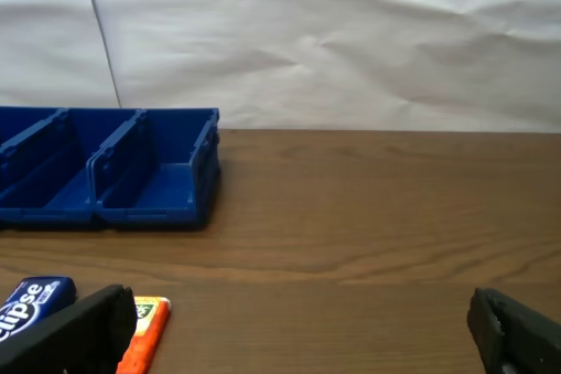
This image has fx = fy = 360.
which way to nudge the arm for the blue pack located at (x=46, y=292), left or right left
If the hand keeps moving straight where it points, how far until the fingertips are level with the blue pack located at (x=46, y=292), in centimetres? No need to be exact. about 12 cm
